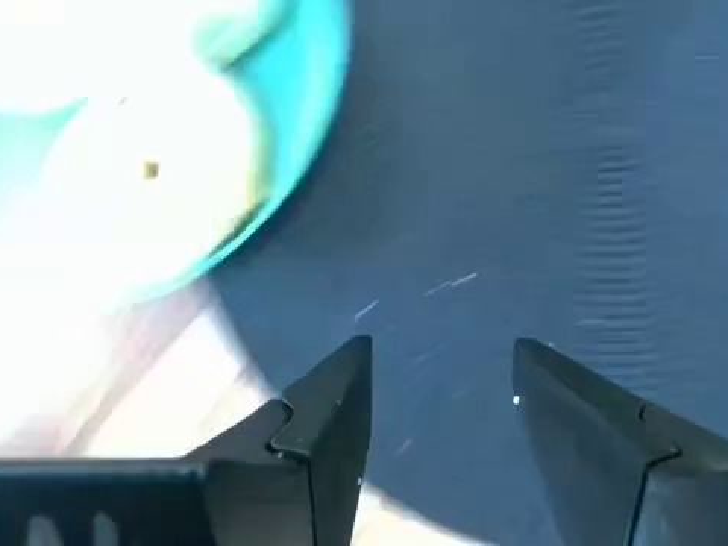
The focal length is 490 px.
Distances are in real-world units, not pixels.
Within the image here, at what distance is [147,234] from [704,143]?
0.236 metres

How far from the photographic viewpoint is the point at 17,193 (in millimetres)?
225

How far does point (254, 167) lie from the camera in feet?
0.690

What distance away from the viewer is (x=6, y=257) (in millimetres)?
224

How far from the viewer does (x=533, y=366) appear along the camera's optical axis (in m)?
0.089

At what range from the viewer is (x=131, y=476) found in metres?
0.036

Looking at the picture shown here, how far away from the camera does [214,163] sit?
0.199 meters

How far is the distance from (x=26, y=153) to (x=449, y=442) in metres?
0.226

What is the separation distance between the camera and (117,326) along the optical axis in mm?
246

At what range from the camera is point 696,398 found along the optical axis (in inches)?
7.94

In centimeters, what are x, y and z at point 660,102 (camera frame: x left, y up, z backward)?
(-13.0, 7.5, -20.4)

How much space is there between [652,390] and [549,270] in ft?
0.228

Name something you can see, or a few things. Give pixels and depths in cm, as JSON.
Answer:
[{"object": "mint-green plate", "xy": [316, 90], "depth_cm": 21.0}]

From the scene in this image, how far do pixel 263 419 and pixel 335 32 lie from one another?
0.614 feet

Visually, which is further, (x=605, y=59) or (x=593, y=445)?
(x=605, y=59)

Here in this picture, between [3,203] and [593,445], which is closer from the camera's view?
[593,445]

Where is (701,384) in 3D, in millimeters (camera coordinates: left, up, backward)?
(-148, -49, -201)

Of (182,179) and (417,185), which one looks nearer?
(182,179)
